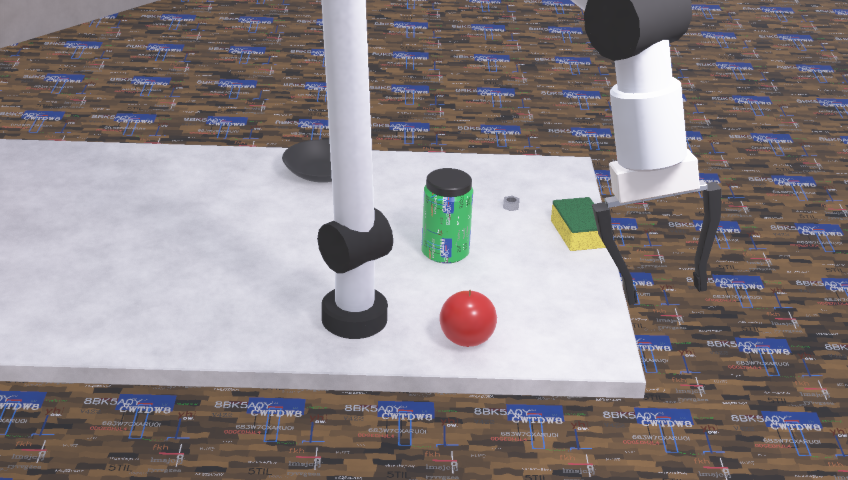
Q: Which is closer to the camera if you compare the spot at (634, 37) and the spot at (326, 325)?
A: The spot at (634, 37).
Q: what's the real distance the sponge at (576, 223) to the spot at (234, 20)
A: 3.18 metres.
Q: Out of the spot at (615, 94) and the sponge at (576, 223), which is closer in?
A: The spot at (615, 94).
